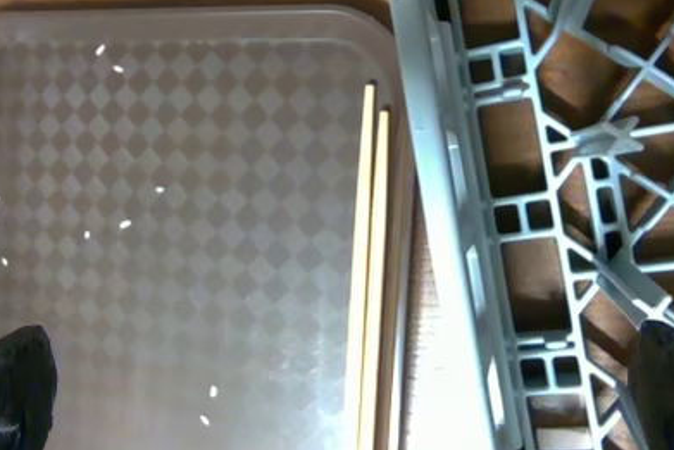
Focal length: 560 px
(1) how far till the fingertips are even with the chopsticks near (374, 273)
Roughly is fine.
Solution: about 155mm
(2) can u tell if the chopsticks near (374, 273) is left or right of gripper
Solution: right
